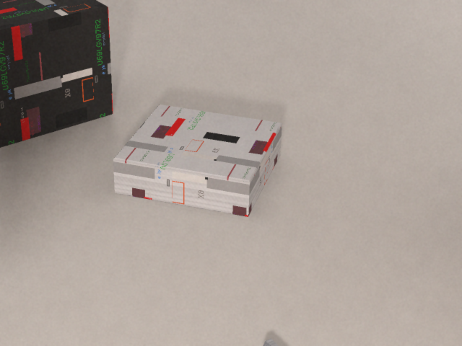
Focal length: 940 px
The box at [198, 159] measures 9 centimetres across.
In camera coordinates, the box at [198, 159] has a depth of 55 centimetres.
